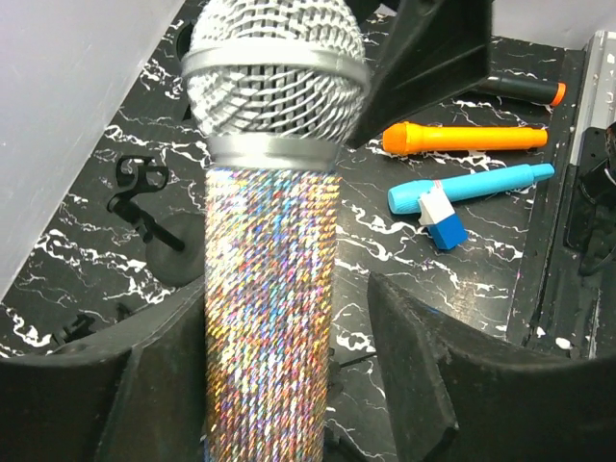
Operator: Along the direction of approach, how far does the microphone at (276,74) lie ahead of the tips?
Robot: Something like 0.6 centimeters.
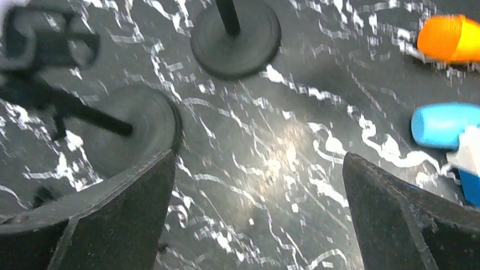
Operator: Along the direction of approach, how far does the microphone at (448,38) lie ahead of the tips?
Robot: Something like 20.1 centimeters.
